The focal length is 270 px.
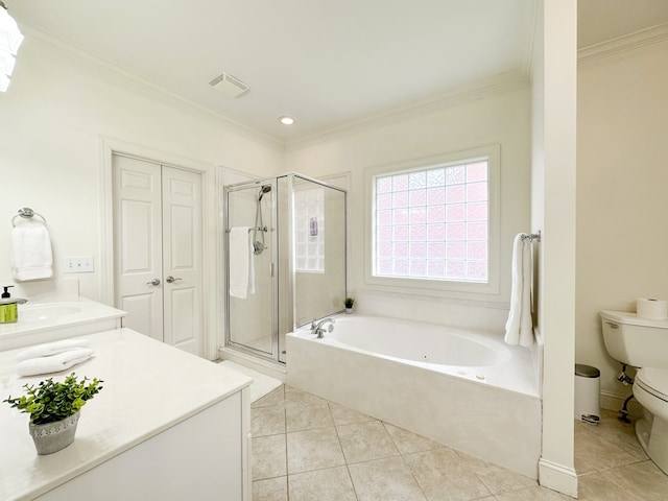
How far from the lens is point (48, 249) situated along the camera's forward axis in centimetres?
173

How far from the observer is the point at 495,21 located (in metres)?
1.68

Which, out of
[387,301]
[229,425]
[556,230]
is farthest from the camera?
[387,301]

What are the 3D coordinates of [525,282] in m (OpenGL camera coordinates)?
(1.18, -0.20, -1.64)

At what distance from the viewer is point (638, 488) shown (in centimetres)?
133

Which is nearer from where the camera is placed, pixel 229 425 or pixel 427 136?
pixel 229 425

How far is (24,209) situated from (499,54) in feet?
11.2

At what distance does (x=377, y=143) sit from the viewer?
289 centimetres

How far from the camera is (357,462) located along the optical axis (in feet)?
5.03

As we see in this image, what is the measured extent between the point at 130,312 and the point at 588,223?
3738mm

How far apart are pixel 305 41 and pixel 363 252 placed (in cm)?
193

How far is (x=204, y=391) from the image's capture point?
0.84 metres

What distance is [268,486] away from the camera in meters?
1.38

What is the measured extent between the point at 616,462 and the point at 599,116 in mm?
2266

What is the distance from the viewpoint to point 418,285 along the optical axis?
8.79 ft

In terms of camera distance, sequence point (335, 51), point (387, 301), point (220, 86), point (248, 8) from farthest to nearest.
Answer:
point (387, 301), point (220, 86), point (335, 51), point (248, 8)

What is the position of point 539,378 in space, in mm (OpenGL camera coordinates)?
(1089, -679, -1412)

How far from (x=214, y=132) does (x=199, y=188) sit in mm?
613

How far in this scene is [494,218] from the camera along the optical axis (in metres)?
2.32

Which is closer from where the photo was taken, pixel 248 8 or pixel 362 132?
pixel 248 8

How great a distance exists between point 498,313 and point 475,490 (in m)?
1.37

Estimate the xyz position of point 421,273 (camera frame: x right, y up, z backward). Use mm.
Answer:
(899, -242, -2742)

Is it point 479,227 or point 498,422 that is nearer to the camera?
point 498,422
